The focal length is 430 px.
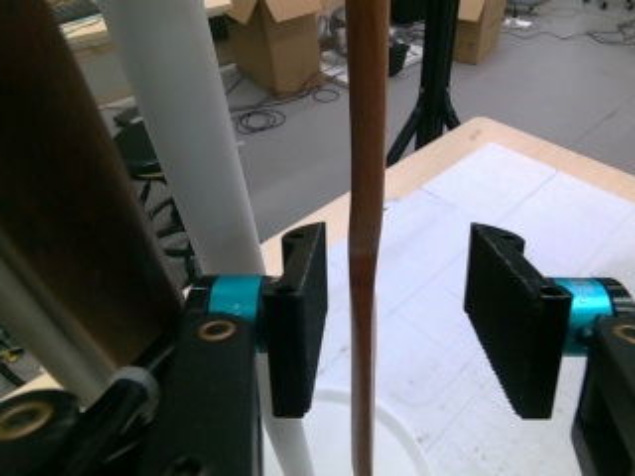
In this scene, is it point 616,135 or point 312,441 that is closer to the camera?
point 312,441

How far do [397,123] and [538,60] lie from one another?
3.888 feet

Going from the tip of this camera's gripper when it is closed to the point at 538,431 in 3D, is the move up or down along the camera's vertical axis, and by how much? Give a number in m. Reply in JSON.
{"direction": "down", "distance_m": 0.172}

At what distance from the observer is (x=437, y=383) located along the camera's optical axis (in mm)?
422

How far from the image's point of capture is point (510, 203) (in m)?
0.614

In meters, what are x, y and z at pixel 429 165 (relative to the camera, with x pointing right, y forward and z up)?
(0.190, 0.713, 0.122)

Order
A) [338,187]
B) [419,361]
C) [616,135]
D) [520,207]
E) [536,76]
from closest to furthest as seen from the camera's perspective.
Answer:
1. [419,361]
2. [520,207]
3. [338,187]
4. [616,135]
5. [536,76]

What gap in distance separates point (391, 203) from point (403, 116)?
1621 mm

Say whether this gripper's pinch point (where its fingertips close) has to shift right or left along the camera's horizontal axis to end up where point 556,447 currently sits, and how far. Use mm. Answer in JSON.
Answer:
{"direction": "right", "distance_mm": 195}

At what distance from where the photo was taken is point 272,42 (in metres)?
2.140

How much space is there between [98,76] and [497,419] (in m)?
1.900

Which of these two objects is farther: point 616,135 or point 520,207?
point 616,135

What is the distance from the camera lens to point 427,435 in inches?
15.27

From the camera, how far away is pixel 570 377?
0.413 m

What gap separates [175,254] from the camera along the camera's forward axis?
133.9 cm

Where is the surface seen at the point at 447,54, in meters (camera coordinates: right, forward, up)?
(0.444, 1.425, 0.625)

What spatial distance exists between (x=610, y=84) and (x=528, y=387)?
2.844 meters

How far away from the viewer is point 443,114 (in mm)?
1551

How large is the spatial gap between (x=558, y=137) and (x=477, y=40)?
879mm

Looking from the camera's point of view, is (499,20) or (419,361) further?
(499,20)

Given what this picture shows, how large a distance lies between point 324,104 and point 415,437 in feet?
6.813

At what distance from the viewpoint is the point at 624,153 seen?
5.788 ft

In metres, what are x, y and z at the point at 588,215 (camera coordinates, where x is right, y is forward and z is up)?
(0.390, 0.583, 0.033)

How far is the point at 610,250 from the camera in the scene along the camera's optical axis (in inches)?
20.87

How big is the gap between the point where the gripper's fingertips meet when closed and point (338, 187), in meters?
1.644

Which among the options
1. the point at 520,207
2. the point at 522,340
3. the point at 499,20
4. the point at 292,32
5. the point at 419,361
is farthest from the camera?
the point at 499,20

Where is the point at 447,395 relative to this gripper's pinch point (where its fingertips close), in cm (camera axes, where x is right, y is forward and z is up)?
(10.8, 30.0, -14.8)
